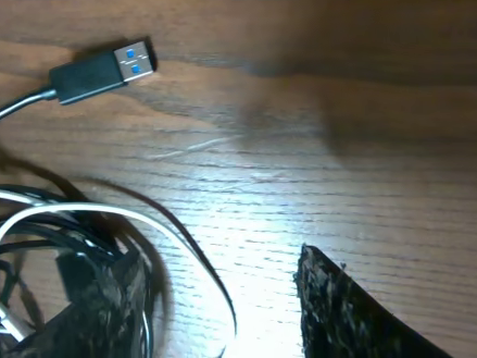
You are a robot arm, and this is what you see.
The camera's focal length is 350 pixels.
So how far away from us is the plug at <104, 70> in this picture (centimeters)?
13.9 centimeters or so.
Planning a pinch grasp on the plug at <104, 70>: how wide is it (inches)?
Close to 0.6 inches.
